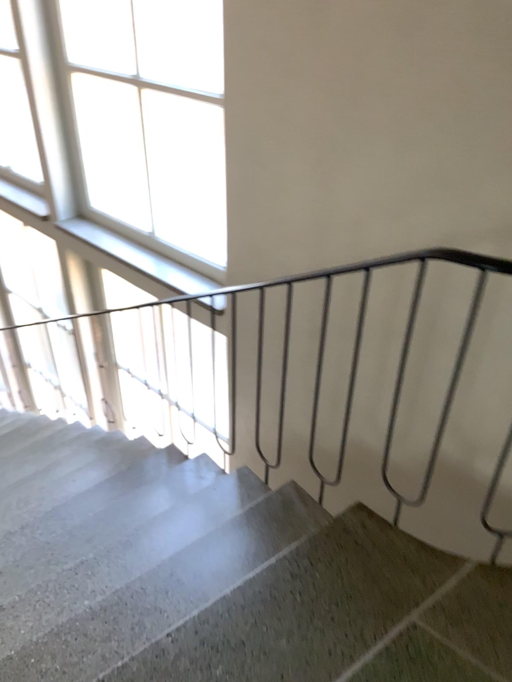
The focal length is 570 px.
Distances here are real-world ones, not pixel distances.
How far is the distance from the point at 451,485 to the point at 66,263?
2.96 m

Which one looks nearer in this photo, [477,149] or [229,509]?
[477,149]

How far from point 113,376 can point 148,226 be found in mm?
994

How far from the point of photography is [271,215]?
7.42 feet

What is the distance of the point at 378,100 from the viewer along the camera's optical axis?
174 cm

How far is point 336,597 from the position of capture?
157cm

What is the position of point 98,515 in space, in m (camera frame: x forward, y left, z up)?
(2.43, 0.67, -0.74)

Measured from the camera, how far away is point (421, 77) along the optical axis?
5.33 ft

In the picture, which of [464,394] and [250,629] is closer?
[250,629]

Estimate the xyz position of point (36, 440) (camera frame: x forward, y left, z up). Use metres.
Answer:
(3.98, 1.52, -0.69)

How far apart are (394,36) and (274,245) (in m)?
0.90

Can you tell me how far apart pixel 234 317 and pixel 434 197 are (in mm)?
1172

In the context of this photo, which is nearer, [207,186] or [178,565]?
[178,565]

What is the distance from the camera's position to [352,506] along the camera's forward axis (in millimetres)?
1900

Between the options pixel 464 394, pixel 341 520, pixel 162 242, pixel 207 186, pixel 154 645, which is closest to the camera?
pixel 154 645

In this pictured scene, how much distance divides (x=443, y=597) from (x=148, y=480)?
4.90ft

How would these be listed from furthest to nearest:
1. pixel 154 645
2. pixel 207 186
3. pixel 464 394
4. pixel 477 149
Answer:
1. pixel 207 186
2. pixel 464 394
3. pixel 477 149
4. pixel 154 645

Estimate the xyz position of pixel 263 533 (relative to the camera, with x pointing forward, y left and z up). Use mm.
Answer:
(1934, -26, -649)

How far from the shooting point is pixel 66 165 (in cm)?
351

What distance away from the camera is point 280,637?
57.9 inches

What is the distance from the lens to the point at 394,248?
191cm

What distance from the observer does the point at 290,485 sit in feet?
7.45

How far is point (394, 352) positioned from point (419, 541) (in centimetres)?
66
